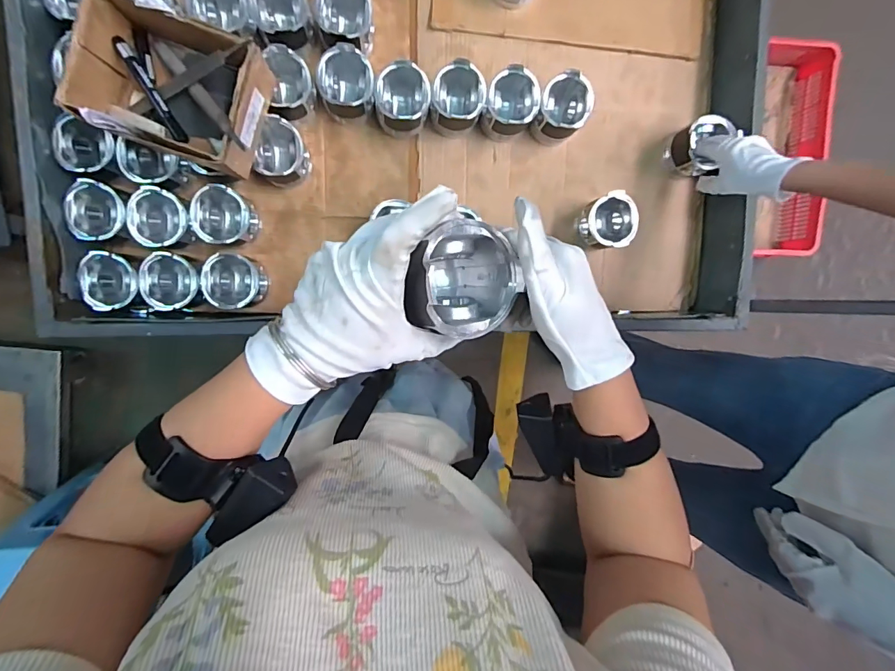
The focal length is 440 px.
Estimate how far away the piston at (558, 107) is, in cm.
71.5
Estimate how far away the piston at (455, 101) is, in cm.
69.5
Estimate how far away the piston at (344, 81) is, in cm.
67.3
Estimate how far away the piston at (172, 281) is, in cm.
67.3
